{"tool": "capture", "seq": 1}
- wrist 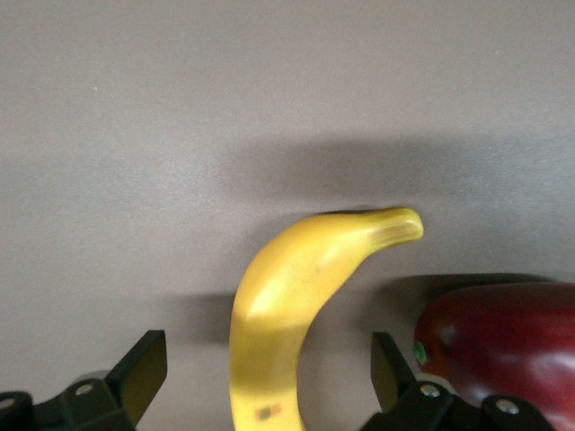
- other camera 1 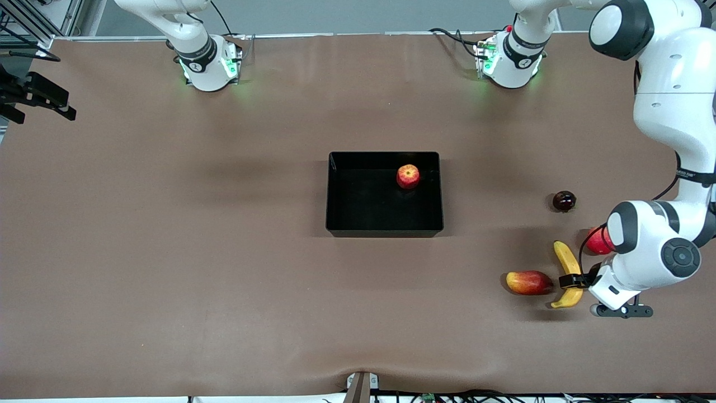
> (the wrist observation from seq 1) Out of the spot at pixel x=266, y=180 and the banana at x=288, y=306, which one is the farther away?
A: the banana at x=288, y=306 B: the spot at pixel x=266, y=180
B
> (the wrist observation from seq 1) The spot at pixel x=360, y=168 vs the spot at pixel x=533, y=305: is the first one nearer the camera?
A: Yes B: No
B
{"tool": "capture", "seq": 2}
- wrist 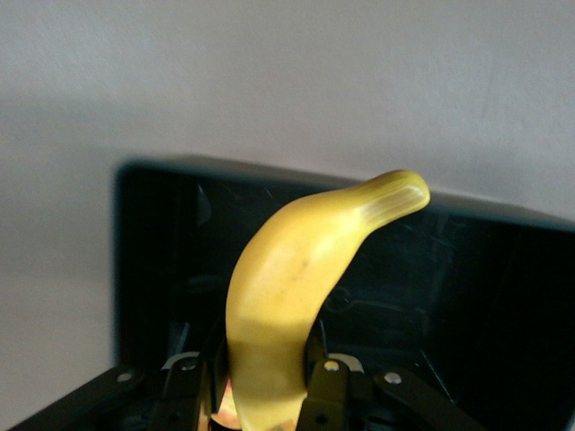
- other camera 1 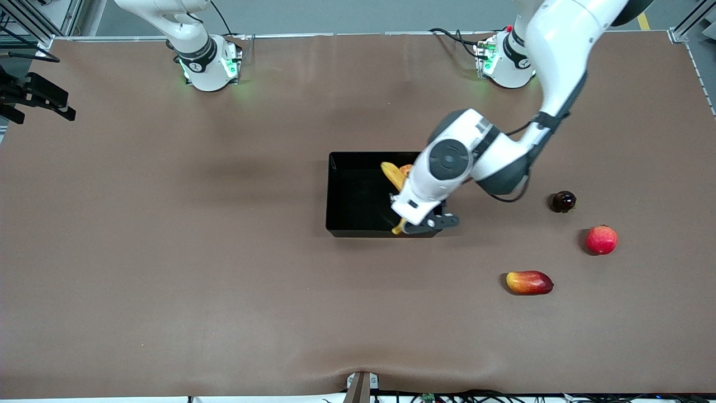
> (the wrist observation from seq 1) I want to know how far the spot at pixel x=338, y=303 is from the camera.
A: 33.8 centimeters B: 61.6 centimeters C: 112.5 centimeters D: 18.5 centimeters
D
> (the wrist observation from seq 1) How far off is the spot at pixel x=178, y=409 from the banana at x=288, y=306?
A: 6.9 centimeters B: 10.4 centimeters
B
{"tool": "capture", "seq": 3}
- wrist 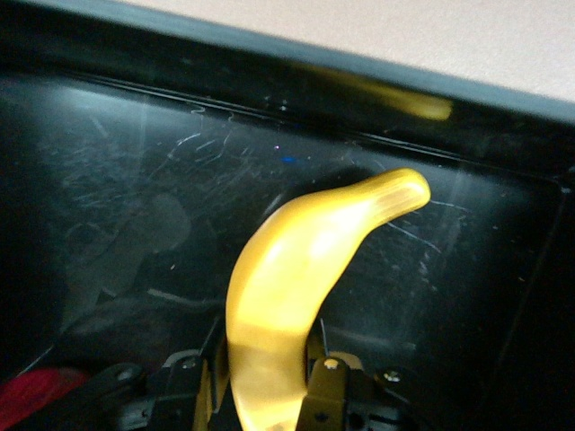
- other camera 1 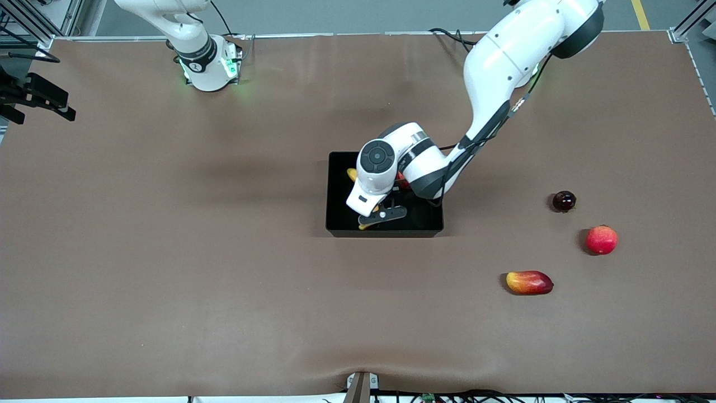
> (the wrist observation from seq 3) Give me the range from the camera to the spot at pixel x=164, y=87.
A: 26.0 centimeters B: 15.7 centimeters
B
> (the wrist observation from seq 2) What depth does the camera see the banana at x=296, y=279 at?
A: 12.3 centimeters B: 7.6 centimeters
A
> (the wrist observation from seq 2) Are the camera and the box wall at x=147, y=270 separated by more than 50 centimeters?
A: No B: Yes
A
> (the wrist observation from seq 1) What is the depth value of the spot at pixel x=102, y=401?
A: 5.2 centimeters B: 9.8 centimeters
B
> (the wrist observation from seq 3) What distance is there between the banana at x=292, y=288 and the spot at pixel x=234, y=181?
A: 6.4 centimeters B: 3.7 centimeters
A
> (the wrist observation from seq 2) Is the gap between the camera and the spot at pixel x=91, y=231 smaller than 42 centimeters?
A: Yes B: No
A
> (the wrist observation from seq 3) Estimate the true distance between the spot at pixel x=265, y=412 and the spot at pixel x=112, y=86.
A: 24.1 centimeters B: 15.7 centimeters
B
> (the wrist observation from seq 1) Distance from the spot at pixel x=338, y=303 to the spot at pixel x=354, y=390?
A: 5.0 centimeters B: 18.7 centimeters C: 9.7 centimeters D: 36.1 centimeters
A
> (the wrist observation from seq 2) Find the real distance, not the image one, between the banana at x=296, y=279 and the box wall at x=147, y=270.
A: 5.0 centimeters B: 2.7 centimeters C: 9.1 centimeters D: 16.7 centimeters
D
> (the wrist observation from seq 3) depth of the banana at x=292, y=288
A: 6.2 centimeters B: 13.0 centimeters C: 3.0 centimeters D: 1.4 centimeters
B
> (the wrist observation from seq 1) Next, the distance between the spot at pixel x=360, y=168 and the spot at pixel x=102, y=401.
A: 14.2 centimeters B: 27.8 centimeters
A
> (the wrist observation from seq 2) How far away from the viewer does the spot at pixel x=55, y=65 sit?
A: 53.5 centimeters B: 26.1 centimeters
B
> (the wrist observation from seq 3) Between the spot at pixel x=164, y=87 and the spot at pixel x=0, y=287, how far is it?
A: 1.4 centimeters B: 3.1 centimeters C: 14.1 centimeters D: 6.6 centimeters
C
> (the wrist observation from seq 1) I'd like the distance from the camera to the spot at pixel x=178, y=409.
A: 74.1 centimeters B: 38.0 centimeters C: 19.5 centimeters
C
